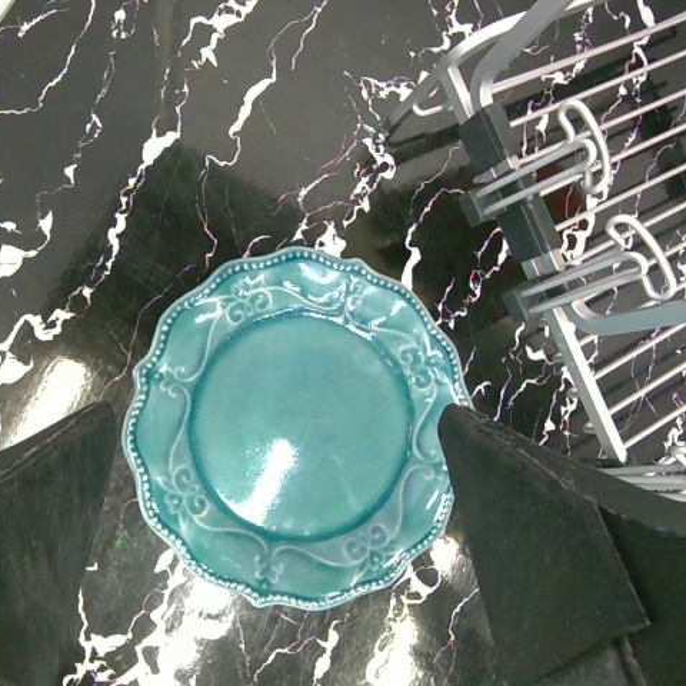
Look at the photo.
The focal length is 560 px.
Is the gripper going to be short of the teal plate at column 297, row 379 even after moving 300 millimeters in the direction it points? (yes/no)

No

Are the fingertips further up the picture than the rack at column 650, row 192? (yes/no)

No

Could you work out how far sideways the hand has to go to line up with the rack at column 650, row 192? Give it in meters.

0.276 meters right

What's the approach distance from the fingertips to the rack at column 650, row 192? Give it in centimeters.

28.3 centimeters

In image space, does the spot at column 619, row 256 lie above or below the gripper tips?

Above

